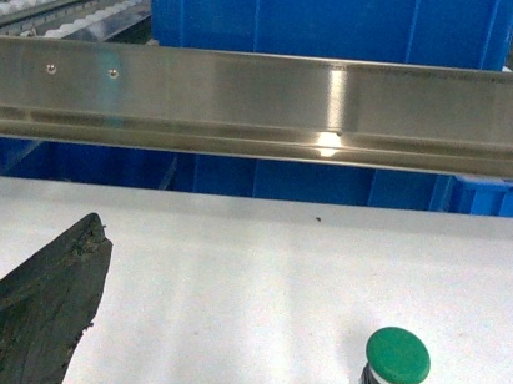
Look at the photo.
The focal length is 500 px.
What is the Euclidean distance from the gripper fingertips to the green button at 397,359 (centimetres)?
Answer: I estimate 23.3 cm.
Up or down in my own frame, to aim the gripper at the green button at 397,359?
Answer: Go down.
